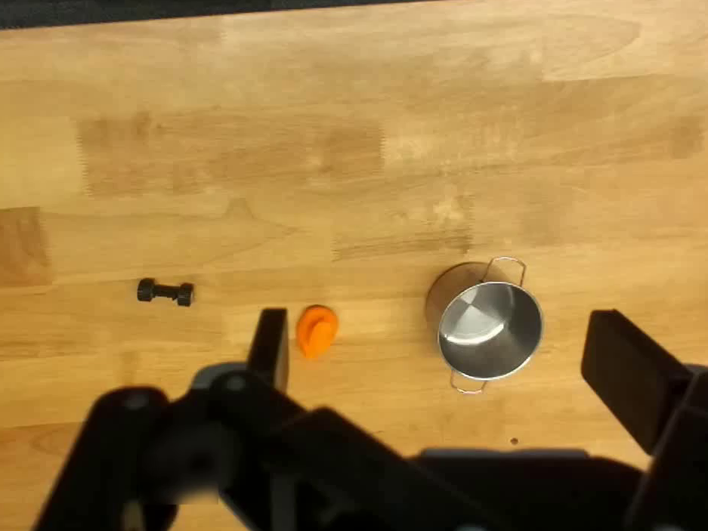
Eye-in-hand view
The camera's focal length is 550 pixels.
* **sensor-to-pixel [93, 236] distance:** 20.3 inches
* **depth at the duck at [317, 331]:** 21.3 inches
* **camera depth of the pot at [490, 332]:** 22.3 inches
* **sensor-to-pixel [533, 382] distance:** 23.5 inches
